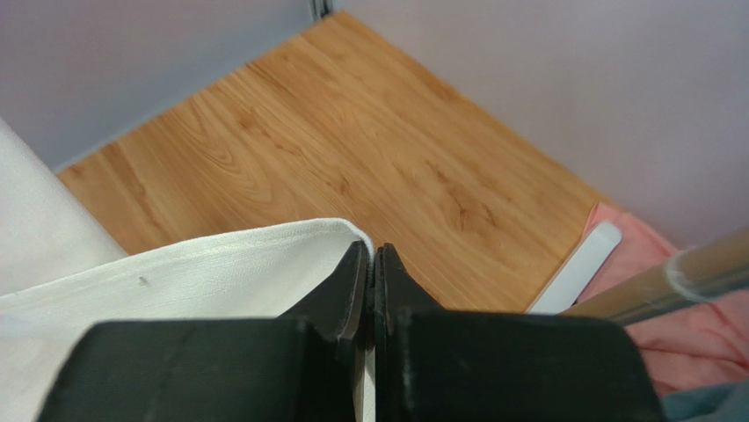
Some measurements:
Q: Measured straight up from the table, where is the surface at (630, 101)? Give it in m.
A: 0.161
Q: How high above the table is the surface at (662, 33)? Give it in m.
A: 0.231
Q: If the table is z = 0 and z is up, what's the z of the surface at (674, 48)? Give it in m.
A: 0.224
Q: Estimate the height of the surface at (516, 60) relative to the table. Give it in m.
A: 0.132
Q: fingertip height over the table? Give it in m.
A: 0.310
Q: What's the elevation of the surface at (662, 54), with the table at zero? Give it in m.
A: 0.216
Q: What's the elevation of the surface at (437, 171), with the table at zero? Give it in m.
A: 0.000
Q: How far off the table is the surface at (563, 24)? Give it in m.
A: 0.197
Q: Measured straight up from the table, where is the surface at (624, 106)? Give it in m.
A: 0.151
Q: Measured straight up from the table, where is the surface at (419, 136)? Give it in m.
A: 0.000
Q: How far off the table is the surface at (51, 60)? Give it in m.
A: 0.131
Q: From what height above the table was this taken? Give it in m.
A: 0.448
